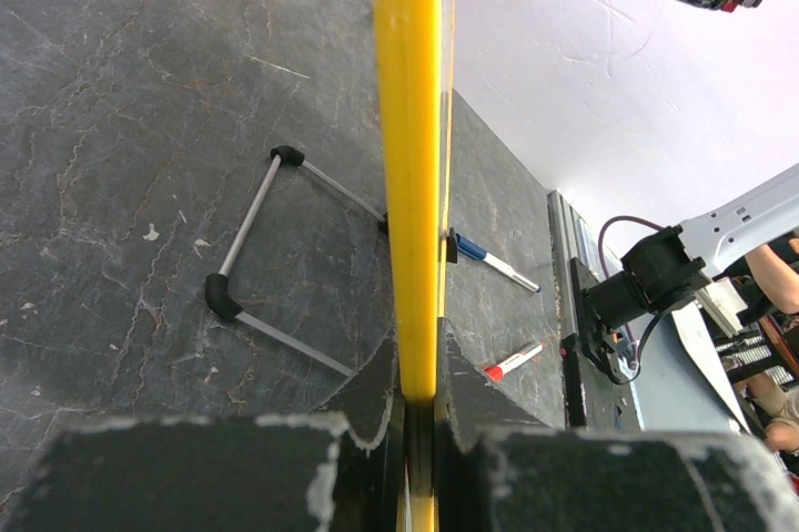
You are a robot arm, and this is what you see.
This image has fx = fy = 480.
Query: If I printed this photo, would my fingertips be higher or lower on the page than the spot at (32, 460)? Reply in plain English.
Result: The fingertips are higher in the photo.
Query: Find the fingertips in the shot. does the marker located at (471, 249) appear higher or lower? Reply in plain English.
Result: The marker located at (471, 249) is higher in the shot.
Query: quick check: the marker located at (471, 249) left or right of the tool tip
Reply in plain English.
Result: Compared with the jaws, the marker located at (471, 249) is off to the right.
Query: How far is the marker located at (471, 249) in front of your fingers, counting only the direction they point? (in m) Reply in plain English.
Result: For the fingertips to be even with the marker located at (471, 249), the arm must advance 0.234 m.
